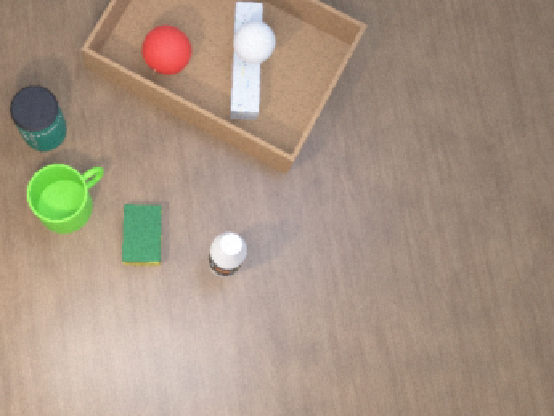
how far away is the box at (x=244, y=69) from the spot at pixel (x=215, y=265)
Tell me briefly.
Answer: I'd say 0.33 metres.
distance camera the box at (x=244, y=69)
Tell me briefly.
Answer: Roughly 1.33 metres from the viewpoint.
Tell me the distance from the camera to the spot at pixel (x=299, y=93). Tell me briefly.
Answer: 1.37 metres.
